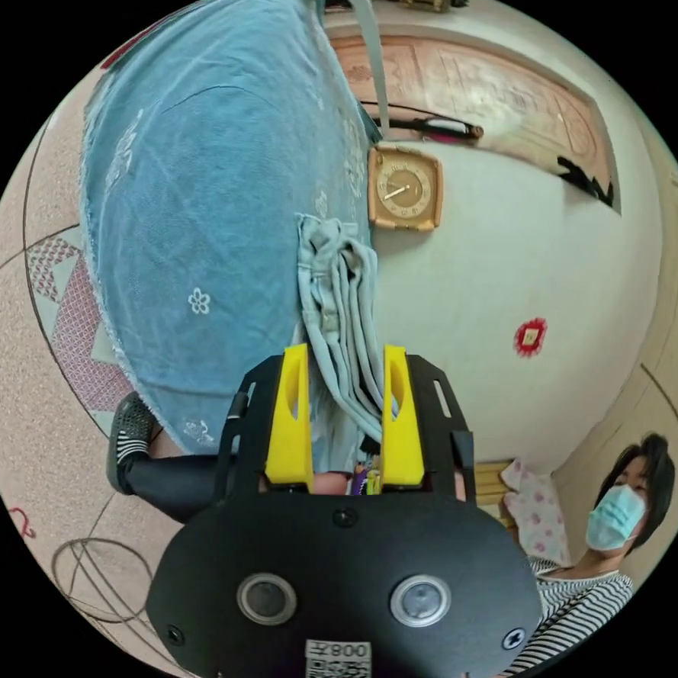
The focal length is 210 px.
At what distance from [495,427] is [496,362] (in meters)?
0.692

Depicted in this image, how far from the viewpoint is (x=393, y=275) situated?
110.1 centimetres

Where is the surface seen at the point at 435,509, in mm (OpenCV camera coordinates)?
(26, 45, 43)

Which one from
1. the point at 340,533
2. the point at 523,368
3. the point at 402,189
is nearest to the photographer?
the point at 340,533

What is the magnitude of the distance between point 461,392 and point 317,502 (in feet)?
5.240

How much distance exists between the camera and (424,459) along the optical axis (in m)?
0.062

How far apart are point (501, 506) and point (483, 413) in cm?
103.9

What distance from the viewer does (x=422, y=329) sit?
1204mm

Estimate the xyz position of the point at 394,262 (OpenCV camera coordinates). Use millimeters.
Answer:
(289, -401, 1066)

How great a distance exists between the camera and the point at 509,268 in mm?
898

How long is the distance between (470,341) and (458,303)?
0.841ft

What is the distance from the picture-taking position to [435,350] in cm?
124.5

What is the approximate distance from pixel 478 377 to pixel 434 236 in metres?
0.954

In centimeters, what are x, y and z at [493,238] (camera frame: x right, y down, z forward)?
(78.3, -52.9, 86.1)

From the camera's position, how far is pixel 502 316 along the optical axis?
1.024 metres

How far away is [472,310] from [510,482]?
5.939 ft

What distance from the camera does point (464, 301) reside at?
1.059 metres

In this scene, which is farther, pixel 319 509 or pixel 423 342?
pixel 423 342

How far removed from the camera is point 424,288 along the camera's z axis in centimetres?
109.1

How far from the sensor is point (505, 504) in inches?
48.14

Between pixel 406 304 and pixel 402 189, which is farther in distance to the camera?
pixel 406 304

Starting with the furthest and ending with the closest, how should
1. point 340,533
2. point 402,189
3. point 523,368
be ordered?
point 523,368 → point 402,189 → point 340,533
